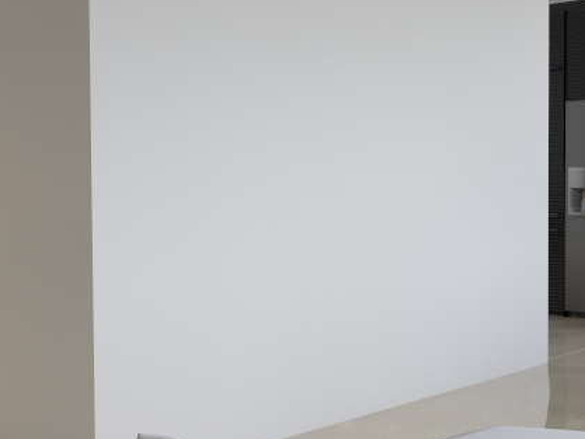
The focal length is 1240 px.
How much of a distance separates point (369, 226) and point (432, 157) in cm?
69

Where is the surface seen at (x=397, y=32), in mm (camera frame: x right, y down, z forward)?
(535, -948, 6305)

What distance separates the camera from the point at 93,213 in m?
4.70

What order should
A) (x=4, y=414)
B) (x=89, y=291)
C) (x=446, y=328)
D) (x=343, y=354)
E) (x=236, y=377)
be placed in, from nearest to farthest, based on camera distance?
(x=89, y=291) → (x=4, y=414) → (x=236, y=377) → (x=343, y=354) → (x=446, y=328)

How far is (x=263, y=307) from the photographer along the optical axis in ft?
18.0

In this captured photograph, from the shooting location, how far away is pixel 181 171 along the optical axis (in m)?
5.07

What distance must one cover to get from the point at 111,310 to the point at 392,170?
6.59 ft

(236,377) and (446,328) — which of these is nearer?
(236,377)

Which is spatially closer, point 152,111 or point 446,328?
point 152,111

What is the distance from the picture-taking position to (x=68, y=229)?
477 centimetres

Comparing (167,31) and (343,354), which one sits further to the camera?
(343,354)

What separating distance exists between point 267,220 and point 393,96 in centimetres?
118

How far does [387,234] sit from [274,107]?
109cm

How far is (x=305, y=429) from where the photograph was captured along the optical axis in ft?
18.8

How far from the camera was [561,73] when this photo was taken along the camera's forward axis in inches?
402

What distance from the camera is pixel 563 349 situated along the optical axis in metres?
8.31

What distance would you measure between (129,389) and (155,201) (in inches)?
29.0

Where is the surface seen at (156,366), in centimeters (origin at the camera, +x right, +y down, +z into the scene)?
(-53, 58, 497)

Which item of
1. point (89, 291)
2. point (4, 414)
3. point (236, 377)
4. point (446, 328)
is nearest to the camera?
point (89, 291)

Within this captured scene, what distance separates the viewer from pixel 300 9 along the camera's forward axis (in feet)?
18.6

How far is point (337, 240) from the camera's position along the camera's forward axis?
592 cm

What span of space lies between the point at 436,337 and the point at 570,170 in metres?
3.94

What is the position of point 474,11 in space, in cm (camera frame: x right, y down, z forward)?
(102, -117, 693)
